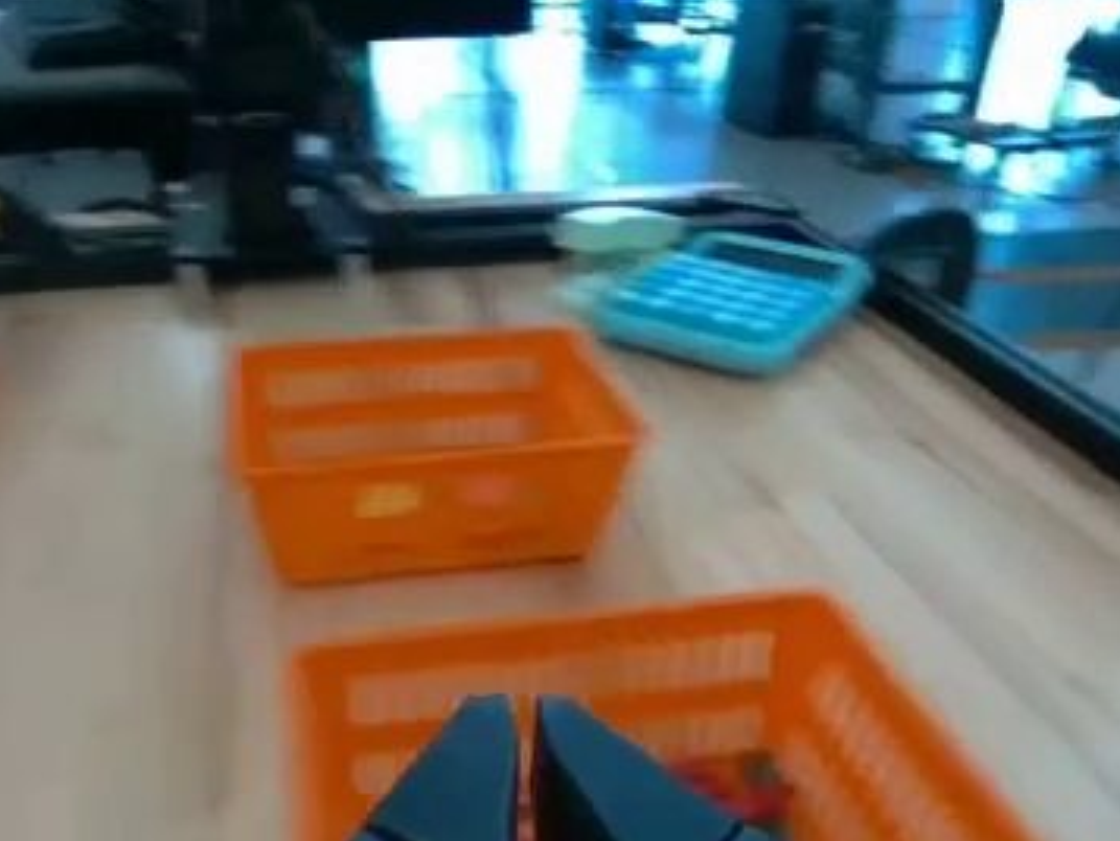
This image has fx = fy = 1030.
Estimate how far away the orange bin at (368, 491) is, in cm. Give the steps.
Actual span ≈ 15.3 cm
Edge pixels: (238, 467), (639, 441)
Apparent span = √((639 - 238)² + (467 - 441)²) = 402 px
Distance from the camera = focal length · actual span / apparent span = 1030 · 15.3 / 402 = 39.2 cm
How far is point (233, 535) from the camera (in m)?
0.415
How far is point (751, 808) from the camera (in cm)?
28.2
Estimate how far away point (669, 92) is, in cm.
461.7
